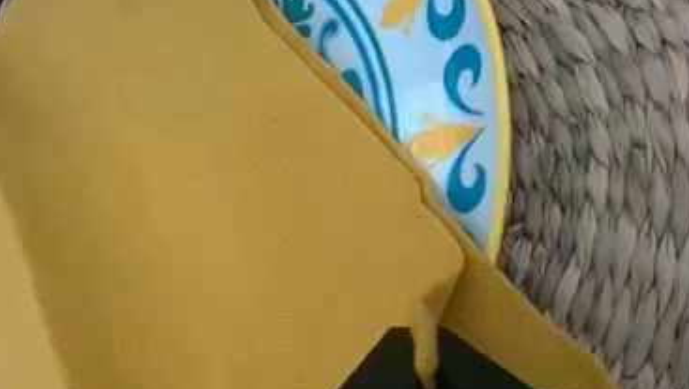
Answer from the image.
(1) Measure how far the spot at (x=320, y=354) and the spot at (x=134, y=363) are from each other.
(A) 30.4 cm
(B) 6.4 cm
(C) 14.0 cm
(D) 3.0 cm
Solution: B
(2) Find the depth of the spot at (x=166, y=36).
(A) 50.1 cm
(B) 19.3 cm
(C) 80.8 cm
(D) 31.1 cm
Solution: B
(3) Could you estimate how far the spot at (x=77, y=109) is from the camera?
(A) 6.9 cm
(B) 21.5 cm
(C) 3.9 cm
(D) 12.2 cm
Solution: B
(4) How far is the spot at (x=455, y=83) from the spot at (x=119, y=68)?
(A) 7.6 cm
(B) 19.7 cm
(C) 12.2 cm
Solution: C
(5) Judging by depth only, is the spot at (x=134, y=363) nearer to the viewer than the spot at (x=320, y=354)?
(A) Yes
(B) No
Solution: B
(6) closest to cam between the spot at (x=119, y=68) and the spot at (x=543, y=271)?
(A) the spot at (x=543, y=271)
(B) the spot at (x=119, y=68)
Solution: A
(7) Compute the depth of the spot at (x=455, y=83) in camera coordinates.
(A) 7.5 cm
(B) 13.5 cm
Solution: B
